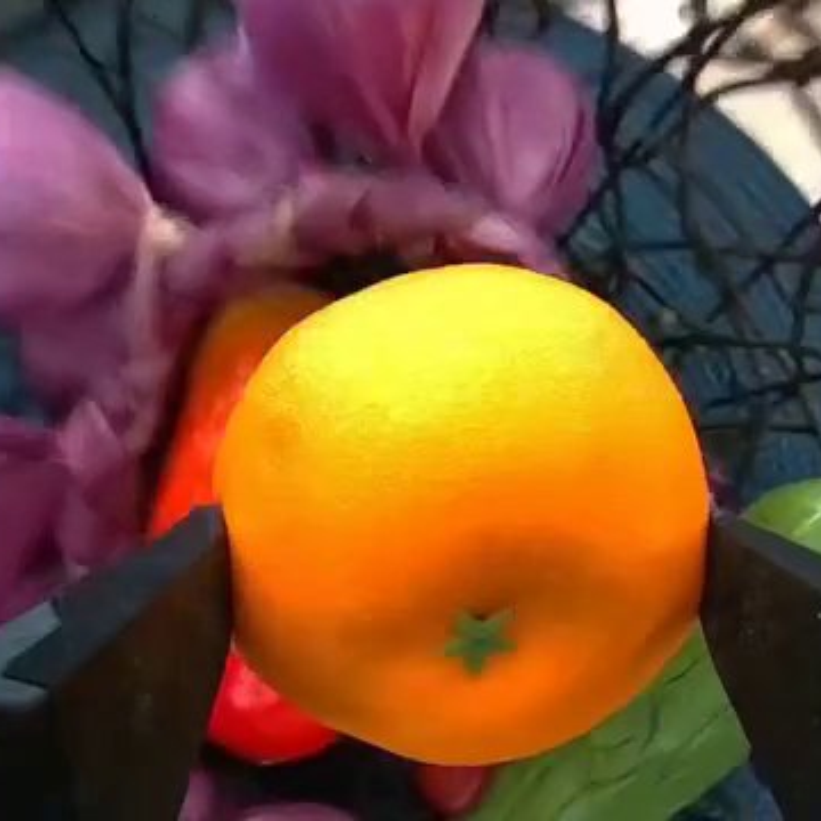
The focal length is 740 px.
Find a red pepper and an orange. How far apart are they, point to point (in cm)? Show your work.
Red pepper: at (263, 730), depth ≈ 15.9 cm
Orange: at (461, 482), depth ≈ 8.7 cm
Offset in the image plane ≈ 7.1 cm
Depth offset = 15.9 - 8.7 = 7.2 cm
Straight-line distance = sqrt(offset in the image plane^2 + depth offset^2) = sqrt(7.1^2 + 7.2^2) = 10.1 cm
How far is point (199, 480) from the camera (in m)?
0.15
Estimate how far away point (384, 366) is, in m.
0.09
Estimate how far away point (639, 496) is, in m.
0.09
